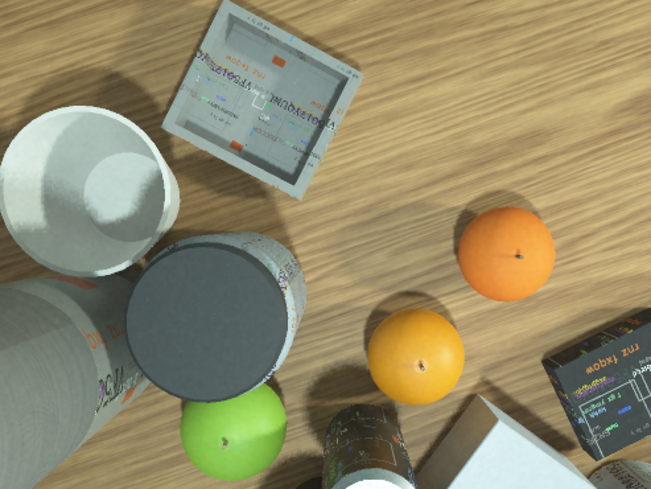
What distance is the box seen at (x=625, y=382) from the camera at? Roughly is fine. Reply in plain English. Maybe 17 inches.
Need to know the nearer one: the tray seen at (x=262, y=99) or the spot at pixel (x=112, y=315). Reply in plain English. The spot at pixel (x=112, y=315) is closer.
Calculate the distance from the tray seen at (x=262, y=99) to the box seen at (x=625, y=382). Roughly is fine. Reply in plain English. My estimate is 12 inches.
